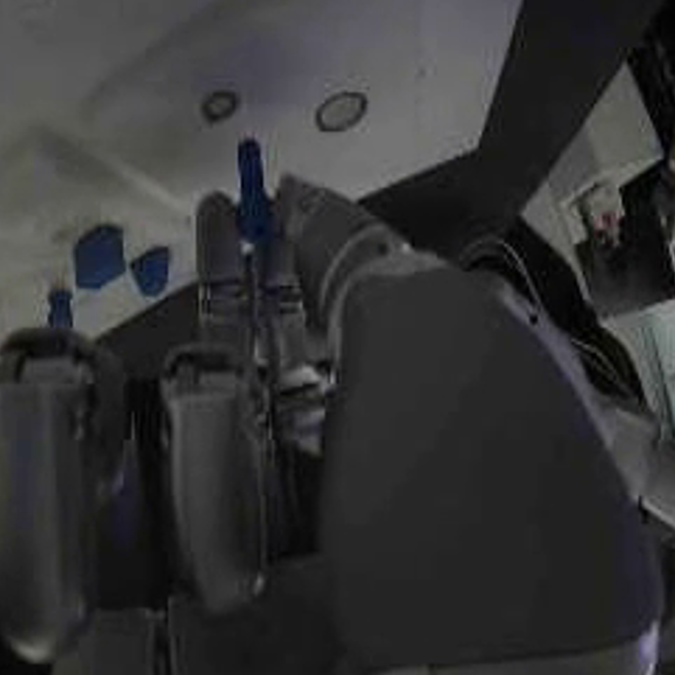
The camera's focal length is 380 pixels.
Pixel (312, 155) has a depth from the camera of 17 cm.
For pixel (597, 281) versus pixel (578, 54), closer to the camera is pixel (578, 54).
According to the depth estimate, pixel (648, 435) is 38 cm from the camera.
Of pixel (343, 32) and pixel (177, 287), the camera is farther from pixel (177, 287).
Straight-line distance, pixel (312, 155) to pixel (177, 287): 14 cm.
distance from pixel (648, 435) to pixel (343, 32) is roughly 51 cm
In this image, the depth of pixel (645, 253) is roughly 119 cm.
